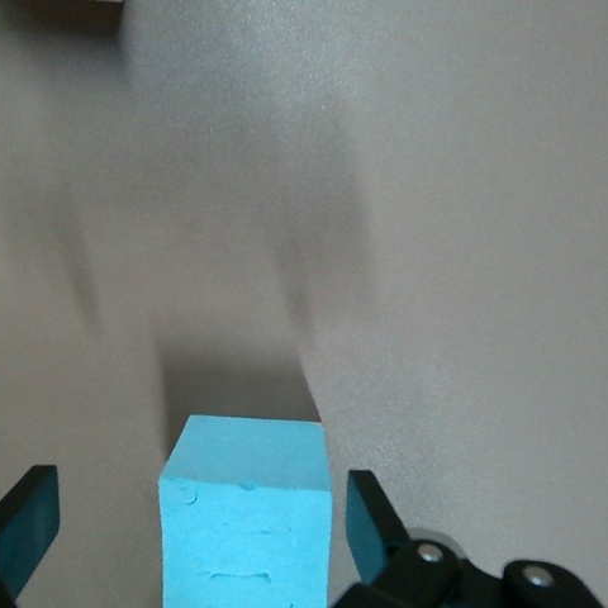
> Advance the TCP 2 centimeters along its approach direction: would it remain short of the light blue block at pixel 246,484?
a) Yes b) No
b) No
